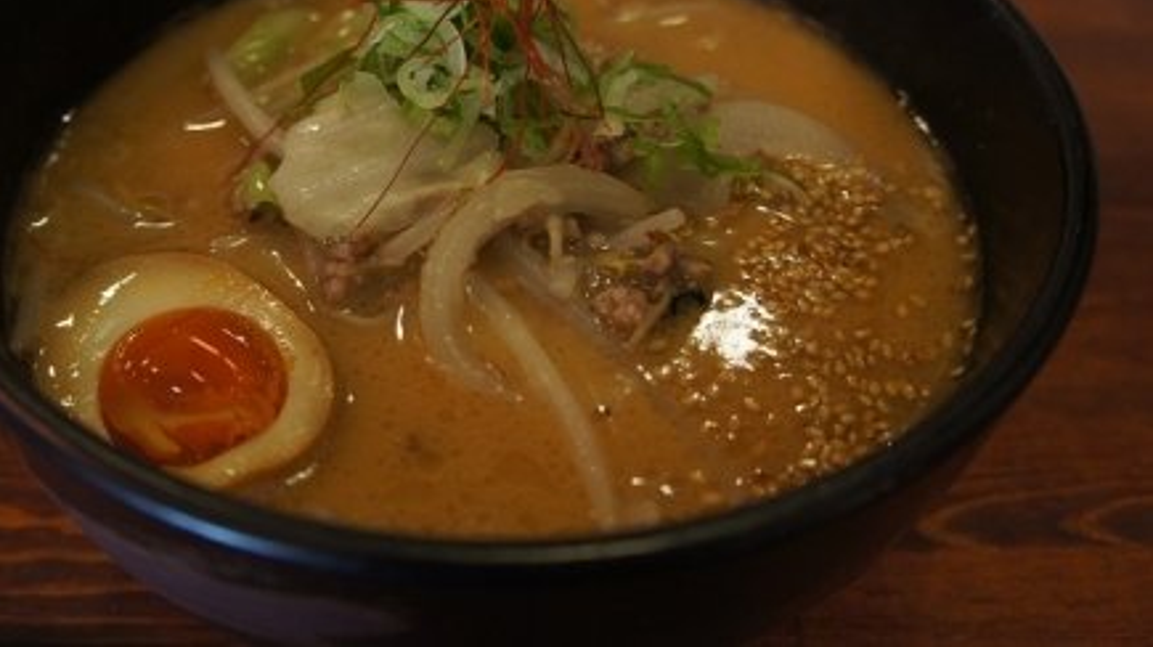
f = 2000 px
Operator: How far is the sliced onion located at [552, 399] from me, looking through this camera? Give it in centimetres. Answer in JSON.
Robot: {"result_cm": 35.6}
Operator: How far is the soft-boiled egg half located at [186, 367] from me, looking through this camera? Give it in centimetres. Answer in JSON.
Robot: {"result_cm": 35.2}
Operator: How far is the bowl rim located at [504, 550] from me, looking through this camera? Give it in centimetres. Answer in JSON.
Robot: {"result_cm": 28.6}
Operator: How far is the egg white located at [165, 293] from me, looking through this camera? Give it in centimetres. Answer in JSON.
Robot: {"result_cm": 36.5}
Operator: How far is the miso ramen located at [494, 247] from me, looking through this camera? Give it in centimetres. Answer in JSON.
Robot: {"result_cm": 37.5}
